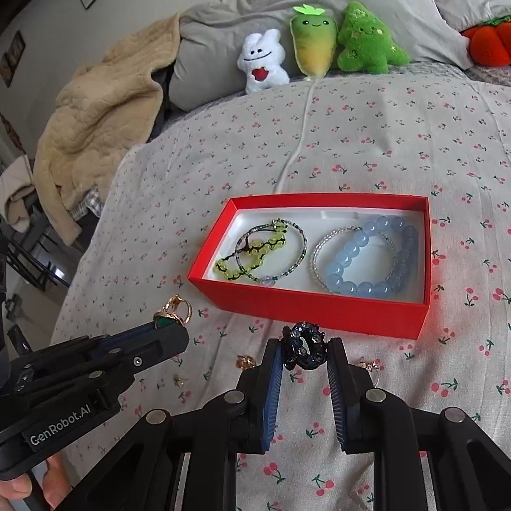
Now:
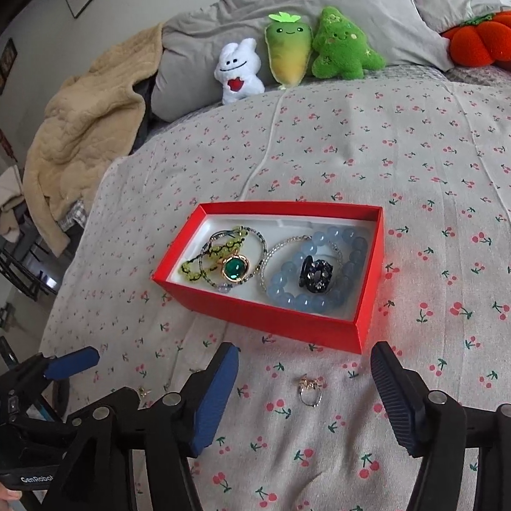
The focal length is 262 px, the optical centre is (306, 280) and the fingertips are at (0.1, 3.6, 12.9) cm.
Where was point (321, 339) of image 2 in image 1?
[385, 323]
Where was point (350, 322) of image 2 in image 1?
[418, 304]
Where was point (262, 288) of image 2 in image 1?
[317, 279]
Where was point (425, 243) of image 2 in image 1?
[466, 233]
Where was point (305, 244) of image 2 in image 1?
[356, 234]
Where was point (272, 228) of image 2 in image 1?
[315, 220]
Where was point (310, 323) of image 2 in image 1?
[376, 308]
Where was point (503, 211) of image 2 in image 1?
out of view
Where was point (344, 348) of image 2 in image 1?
[407, 329]
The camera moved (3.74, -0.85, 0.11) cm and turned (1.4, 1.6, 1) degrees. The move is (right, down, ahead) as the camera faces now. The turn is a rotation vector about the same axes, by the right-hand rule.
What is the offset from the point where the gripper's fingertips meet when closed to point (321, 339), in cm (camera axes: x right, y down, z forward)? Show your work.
In image 1: (385, 323)
Lens distortion: small
With the camera's turn undone = (385, 323) rotated by (-1.4, -1.6, -1) degrees = (378, 328)
Parallax in x = 378 - 321 = 57 px
Pixels from centre = 378 - 306 = 72 px
Depth = (focal length * move right - pixels from centre * move ahead) / parallax = (262 * 3.74 - 72 * 0.11) / 57 = (979.88 - 7.92) / 57 = 971.96 / 57 = 17.1 cm
Right of the camera ~ 1.0 cm
Down from the camera ~ 4.0 cm
From the fingertips = (right, down, depth) - fingertips = (1.0, 4.0, 17.1) - (0.1, 3.6, 12.9) = (0.9, 0.4, 4.2) cm
Between the fingers? no
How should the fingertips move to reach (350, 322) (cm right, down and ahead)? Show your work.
In image 1: (418, 304)
Lens distortion: too large to triangulate
Estimated depth ~ 13.7 cm
Right of the camera = (x - centre x) * depth / focal length = (350 - 306) * 13.7 / 262 = 2.3 cm
Down from the camera = (y - centre y) * depth / focal length = (322 - 280) * 13.7 / 262 = 2.2 cm
From the fingertips = (right, down, depth) - fingertips = (2.3, 2.2, 13.7) - (0.1, 3.6, 12.9) = (2.2, -1.4, 0.8) cm
Between the fingers? maybe
